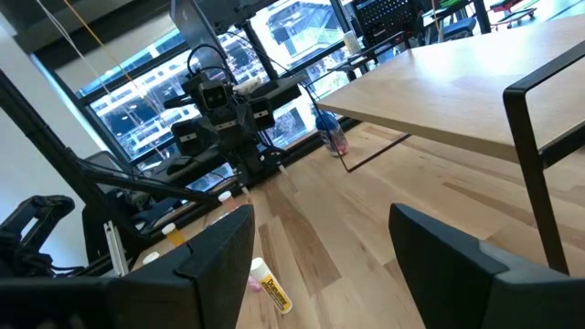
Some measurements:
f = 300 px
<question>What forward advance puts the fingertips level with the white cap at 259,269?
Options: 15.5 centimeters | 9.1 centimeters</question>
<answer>15.5 centimeters</answer>
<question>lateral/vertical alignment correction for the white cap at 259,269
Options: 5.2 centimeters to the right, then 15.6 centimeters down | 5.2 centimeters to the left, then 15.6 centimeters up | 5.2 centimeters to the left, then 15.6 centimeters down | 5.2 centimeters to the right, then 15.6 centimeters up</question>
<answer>5.2 centimeters to the left, then 15.6 centimeters down</answer>
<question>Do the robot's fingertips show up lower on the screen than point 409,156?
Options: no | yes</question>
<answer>yes</answer>
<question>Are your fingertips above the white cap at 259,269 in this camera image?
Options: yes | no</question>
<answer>yes</answer>
